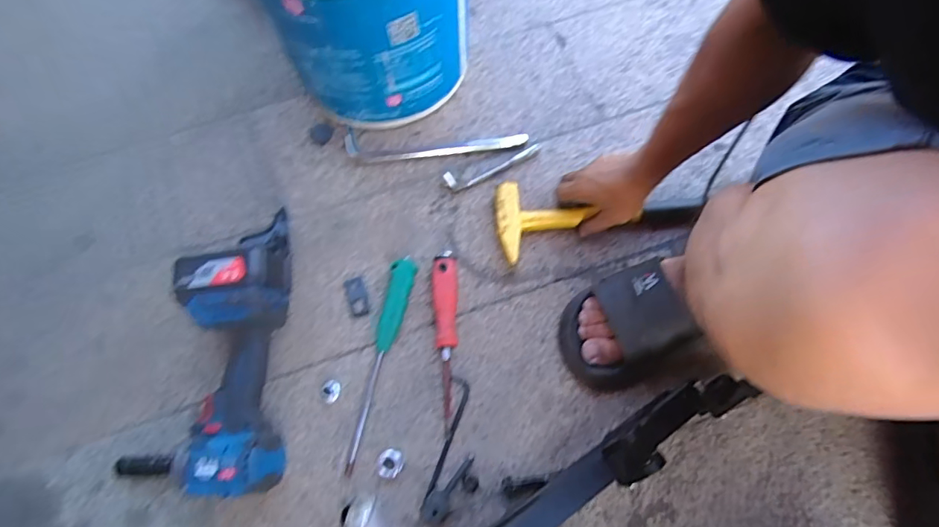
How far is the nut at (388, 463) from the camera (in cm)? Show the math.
Edge pixels: (390, 448), (390, 479)
Actual size across the line of sight ≈ 3.5 cm
Apparent size = 479 - 448 = 31 px
Focal length ≈ 490 px
Distance = focal length × actual size / apparent size = 490 × 3.5 / 31 = 55.3 cm
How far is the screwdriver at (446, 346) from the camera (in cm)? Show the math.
Edge pixels: (446, 250), (446, 433)
Actual size across the line of sight ≈ 21.3 cm
Apparent size = 433 - 250 = 183 px
Distance = focal length × actual size / apparent size = 490 × 21.3 / 183 = 57.0 cm
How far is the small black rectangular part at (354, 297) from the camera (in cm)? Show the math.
Edge pixels: (352, 277), (363, 316)
Actual size across the line of sight ≈ 5.0 cm
Apparent size = √((363 - 352)² + (316 - 277)²) = 41 px
Distance = focal length × actual size / apparent size = 490 × 5.0 / 41 = 59.8 cm
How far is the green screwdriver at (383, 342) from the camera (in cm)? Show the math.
Edge pixels: (405, 257), (350, 476)
Actual size across the line of sight ≈ 26.1 cm
Apparent size = √((405 - 350)² + (476 - 257)²) = 226 px
Distance = focal length × actual size / apparent size = 490 × 26.1 / 226 = 56.6 cm
